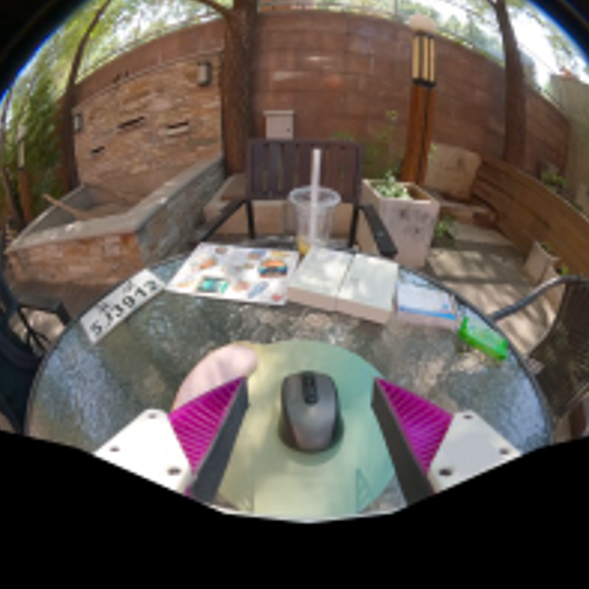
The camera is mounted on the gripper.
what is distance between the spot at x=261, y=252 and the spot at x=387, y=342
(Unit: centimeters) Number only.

28.4

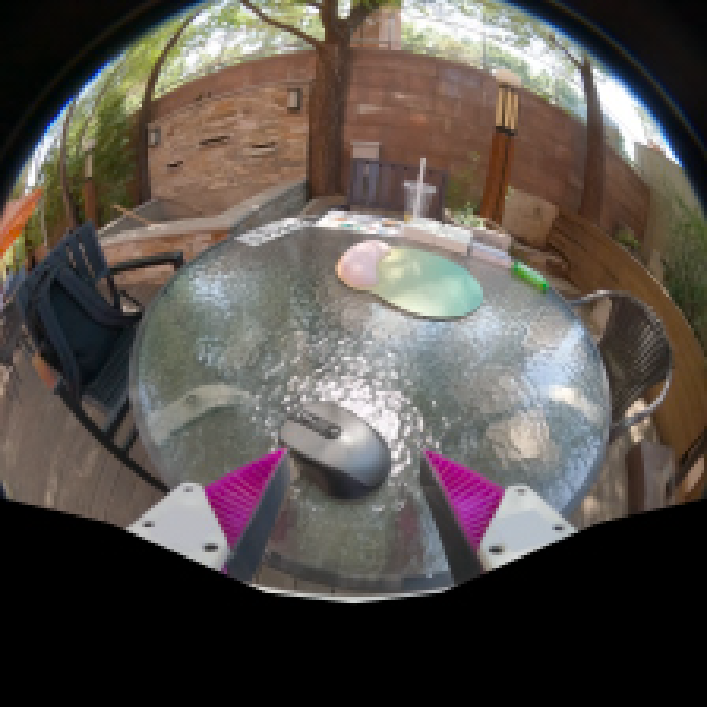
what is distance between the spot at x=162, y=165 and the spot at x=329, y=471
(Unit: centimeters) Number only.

463.1

